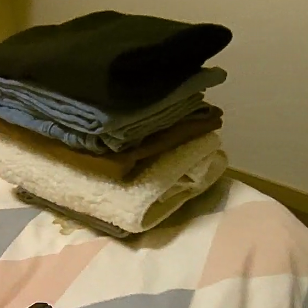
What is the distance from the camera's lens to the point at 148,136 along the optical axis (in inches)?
17.42

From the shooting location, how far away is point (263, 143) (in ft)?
4.925

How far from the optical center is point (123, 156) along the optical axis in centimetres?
40.9

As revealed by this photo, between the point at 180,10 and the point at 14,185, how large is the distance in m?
1.156

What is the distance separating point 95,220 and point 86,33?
0.707ft

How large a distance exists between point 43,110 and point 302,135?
1.139 m

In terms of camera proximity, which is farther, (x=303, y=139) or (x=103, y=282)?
(x=303, y=139)

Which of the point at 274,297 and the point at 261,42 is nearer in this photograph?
the point at 274,297

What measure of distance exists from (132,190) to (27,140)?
15.7 centimetres

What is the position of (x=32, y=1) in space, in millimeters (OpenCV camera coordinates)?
(-649, -826, 2031)

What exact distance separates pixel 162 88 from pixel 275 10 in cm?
101.5

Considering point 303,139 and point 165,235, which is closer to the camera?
point 165,235

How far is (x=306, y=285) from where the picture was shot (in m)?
0.369

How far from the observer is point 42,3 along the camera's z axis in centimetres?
199.0

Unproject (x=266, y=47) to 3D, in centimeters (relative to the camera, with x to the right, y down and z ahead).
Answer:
(37.8, -37.2, 134.3)

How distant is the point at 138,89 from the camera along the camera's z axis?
0.396 metres

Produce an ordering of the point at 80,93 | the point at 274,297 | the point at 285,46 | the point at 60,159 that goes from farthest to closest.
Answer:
1. the point at 285,46
2. the point at 60,159
3. the point at 80,93
4. the point at 274,297

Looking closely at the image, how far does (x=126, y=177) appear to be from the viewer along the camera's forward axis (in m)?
0.417

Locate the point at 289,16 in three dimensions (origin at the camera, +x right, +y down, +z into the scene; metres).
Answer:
(0.429, -0.462, 1.247)

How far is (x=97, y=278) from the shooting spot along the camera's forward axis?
1.159 feet

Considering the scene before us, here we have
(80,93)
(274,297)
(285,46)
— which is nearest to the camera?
(274,297)

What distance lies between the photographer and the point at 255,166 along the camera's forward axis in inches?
61.67

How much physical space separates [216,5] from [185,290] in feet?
4.155
